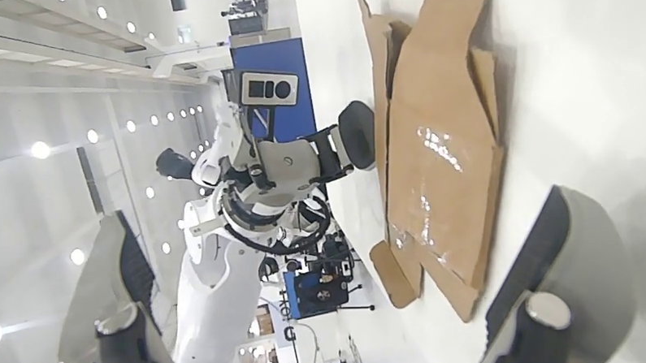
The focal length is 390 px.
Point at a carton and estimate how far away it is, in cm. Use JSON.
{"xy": [437, 124], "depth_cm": 19.6}
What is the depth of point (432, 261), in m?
0.248
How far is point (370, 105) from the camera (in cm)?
34.6
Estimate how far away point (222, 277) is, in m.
0.454
